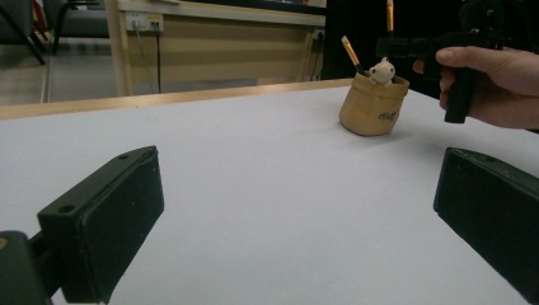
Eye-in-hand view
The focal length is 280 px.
Q1. I'm about to grab the tan cup at column 373, row 102. How wide is it?
(1) 27.8 centimetres
(2) 7.4 centimetres
(3) 14.4 centimetres
A1. 2

Q2. From where this photo was taken, how far away is the pencil at column 347, row 45?
(1) 17.4 centimetres
(2) 37.8 centimetres
A2. 2

